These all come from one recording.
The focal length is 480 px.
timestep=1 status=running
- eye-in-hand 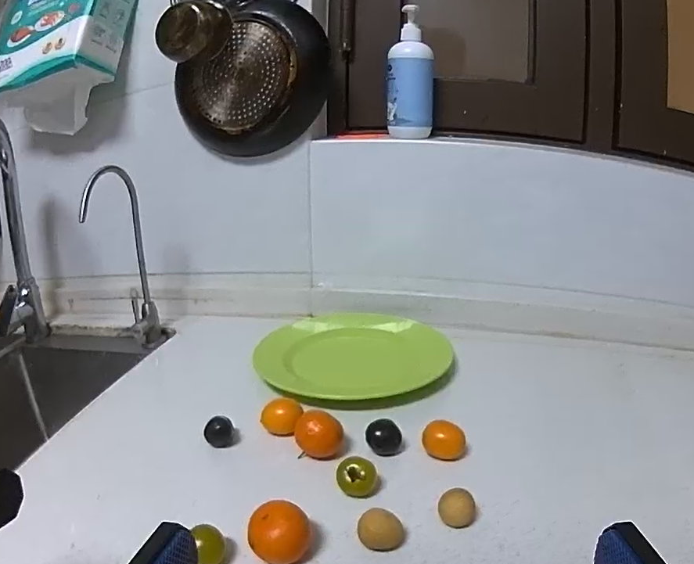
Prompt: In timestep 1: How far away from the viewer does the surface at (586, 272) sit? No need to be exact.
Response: Roughly 582 mm.

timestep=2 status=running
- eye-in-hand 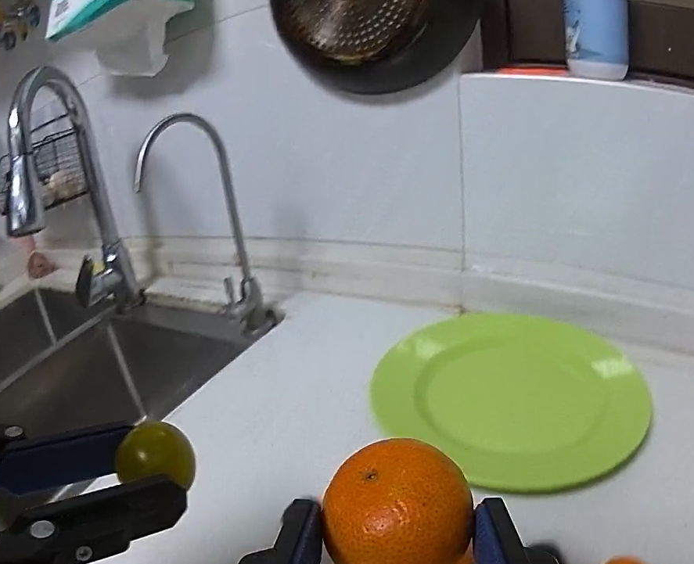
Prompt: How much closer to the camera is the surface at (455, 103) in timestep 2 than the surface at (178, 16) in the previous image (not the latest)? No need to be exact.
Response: 79 mm.

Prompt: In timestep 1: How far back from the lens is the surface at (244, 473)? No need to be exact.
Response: Roughly 348 mm.

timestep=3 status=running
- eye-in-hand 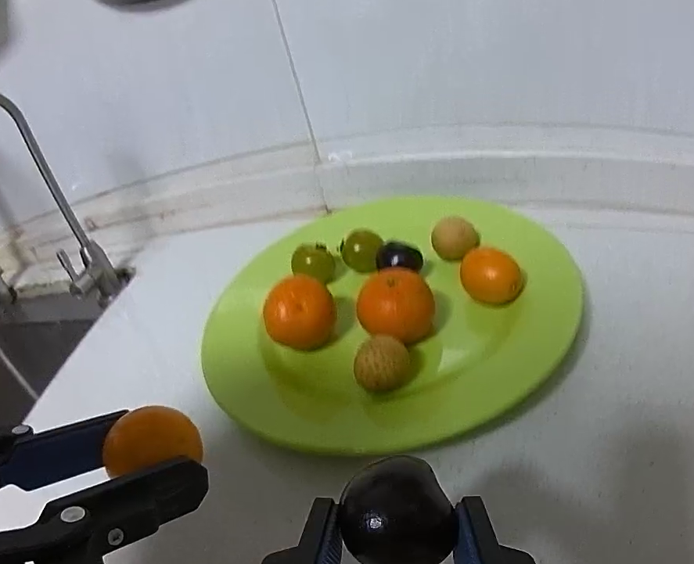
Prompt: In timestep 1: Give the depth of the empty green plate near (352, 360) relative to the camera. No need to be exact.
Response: Roughly 526 mm.

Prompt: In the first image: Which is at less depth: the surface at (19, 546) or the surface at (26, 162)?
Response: The surface at (19, 546).

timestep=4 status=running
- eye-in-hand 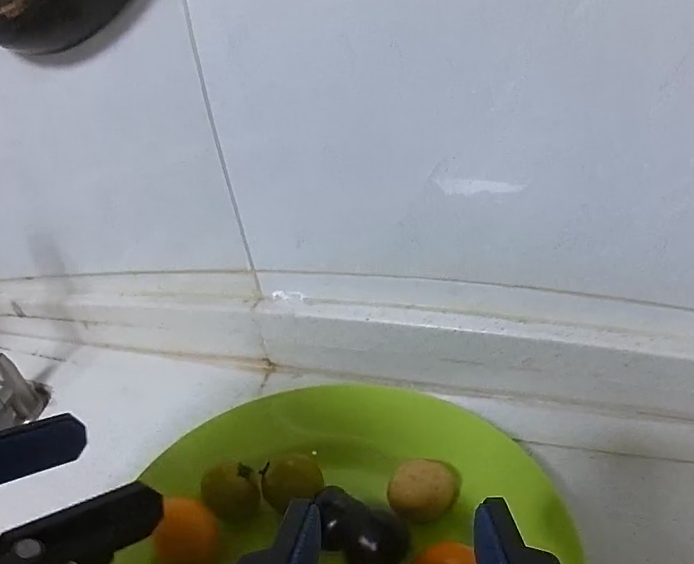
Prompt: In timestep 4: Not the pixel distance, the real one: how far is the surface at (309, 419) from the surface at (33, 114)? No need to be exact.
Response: Roughly 287 mm.

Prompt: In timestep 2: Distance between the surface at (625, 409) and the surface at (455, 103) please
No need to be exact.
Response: Roughly 308 mm.

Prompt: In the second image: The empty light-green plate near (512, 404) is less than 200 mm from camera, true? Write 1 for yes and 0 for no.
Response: 0

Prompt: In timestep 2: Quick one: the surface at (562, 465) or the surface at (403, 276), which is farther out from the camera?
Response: The surface at (403, 276).

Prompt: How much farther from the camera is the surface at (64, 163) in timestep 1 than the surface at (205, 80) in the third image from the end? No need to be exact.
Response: 145 mm.

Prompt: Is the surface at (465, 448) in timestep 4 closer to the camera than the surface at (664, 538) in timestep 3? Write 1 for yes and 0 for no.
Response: 0

